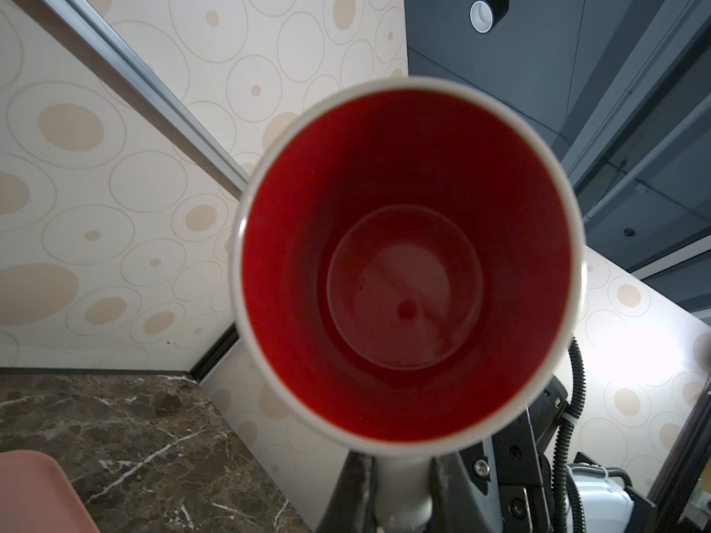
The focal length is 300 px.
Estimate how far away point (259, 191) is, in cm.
7.6
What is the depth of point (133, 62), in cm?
35.3
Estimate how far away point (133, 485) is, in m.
0.432
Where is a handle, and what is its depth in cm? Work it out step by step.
Position in the image: (404, 502)
Edge pixels: (375, 495), (429, 495)
Size in pixels = 429 − 375 = 54 px
Actual size ≈ 1.2 cm
Distance from the camera = focal length × actual size / size in pixels = 300 × 1.2 / 54 = 6.7 cm
